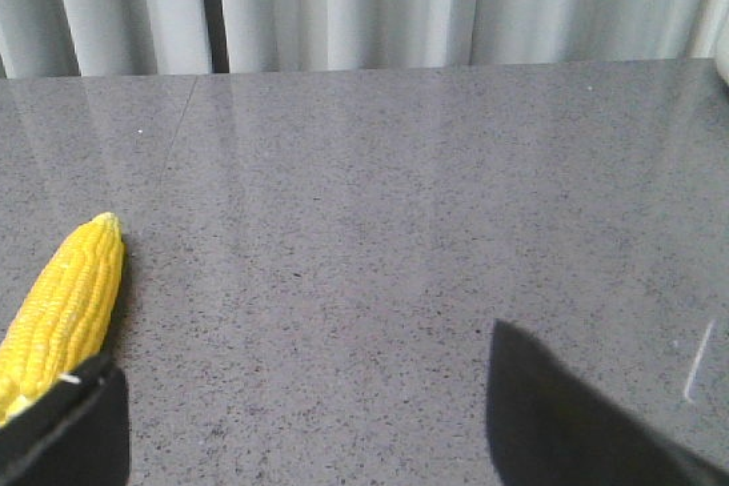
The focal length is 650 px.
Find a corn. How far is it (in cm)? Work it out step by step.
Position in the image: (57, 329)
Edges: (24, 302), (100, 344)
Size in the image = sqrt((100 - 24)^2 + (344 - 302)^2) = 87 px
Physical size ≈ 4.8 cm
Distance = focal length * physical size / size in the image = 650 * 4.8 / 87 = 35.9 cm
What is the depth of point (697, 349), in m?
0.388
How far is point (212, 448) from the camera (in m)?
0.344
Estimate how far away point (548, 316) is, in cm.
41.4
